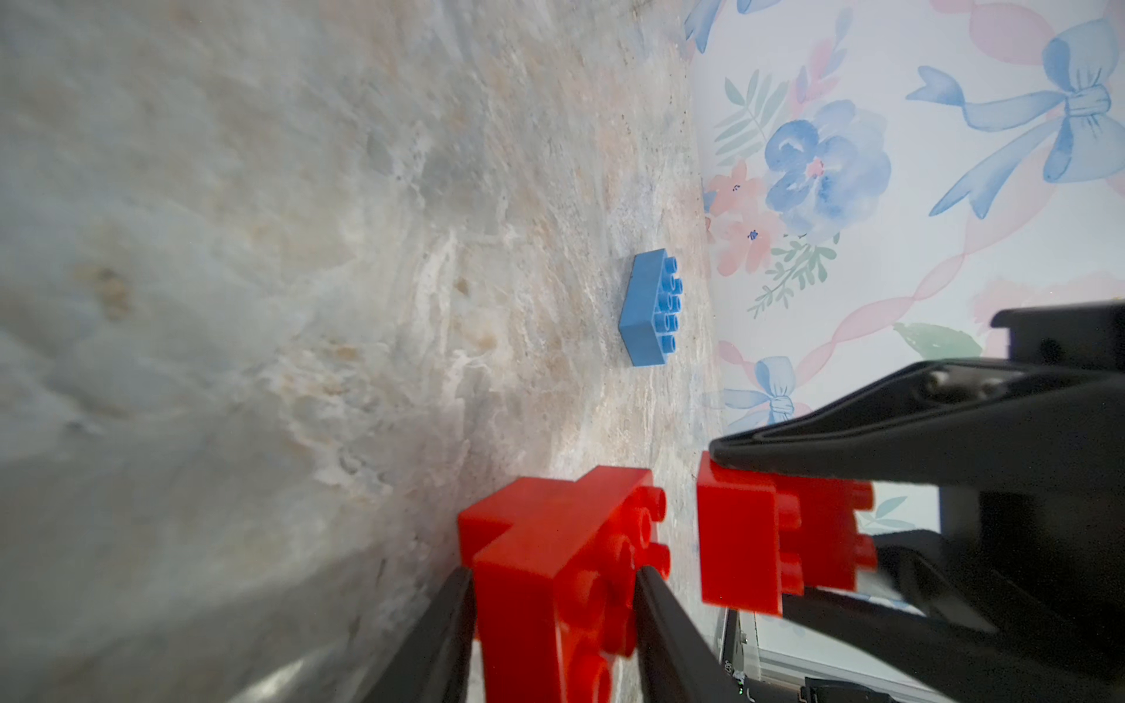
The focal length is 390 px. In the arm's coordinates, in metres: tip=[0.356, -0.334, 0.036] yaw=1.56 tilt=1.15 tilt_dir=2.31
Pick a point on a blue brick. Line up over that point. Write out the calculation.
Blue brick: pixel (650, 323)
Where the gripper would land: (554, 580)
Offset right in the picture ~ 0.110 m
Offset up in the picture ~ 0.088 m
Picture right, in the arm's axes = (cos(yaw), sin(yaw)) = (cos(1.56), sin(1.56)) = (0.011, 1.000)
Picture up, in the arm's axes = (-sin(yaw), cos(yaw)) = (-1.000, 0.011)
Move = offset right * picture right + offset up * picture up = 0.110 * (0.011, 1.000) + 0.088 * (-1.000, 0.011) = (-0.087, 0.111) m
New position = tip + move = (0.356, -0.334) + (-0.087, 0.111) = (0.269, -0.223) m
Distance to move = sqrt((-0.087)**2 + 0.111**2) = 0.141 m
Lined up before the move (within 0.02 m)? 0.141 >= 0.02, so no
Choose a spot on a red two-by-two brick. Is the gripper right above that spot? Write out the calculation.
Red two-by-two brick: pixel (556, 540)
Where the gripper would land: (554, 580)
Offset right in the picture ~ -0.013 m
Offset up in the picture ~ 0.012 m
Picture right, in the arm's axes = (cos(yaw), sin(yaw)) = (cos(1.56), sin(1.56)) = (0.011, 1.000)
Picture up, in the arm's axes = (-sin(yaw), cos(yaw)) = (-1.000, 0.011)
Move = offset right * picture right + offset up * picture up = -0.013 * (0.011, 1.000) + 0.012 * (-1.000, 0.011) = (-0.012, -0.013) m
New position = tip + move = (0.356, -0.334) + (-0.012, -0.013) = (0.344, -0.347) m
Distance to move = sqrt((-0.012)**2 + (-0.013)**2) = 0.018 m
Lined up (within 0.02 m)? 0.018 < 0.02, so yes
